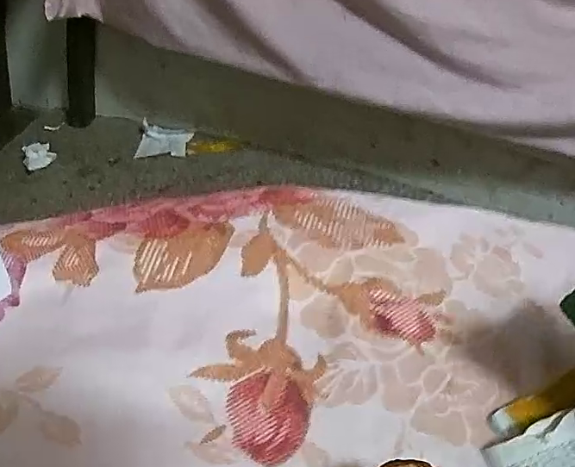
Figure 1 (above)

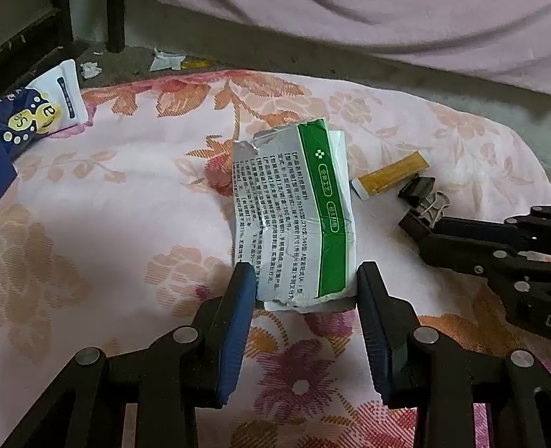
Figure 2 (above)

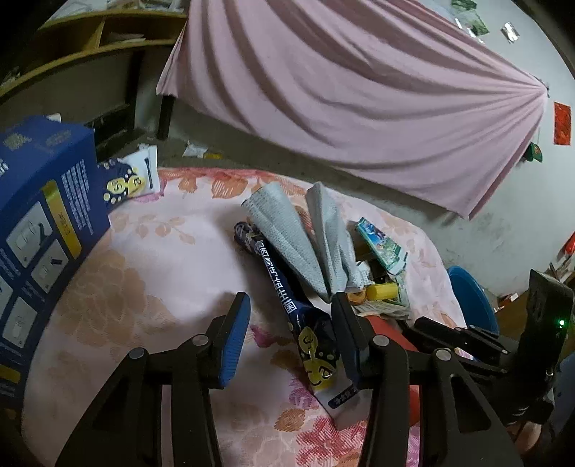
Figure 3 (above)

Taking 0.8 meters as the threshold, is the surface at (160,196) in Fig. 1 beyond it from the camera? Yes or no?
Yes
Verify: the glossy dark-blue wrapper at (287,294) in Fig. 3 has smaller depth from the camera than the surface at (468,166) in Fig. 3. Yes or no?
Yes
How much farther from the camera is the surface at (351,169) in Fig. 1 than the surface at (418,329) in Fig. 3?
0.979 meters
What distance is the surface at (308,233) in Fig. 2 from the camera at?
0.127 meters
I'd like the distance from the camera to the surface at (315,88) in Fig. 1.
0.927 meters
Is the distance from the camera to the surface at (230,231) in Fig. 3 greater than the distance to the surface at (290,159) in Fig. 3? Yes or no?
No
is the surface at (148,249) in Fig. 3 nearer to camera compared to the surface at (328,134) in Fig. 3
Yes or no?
Yes
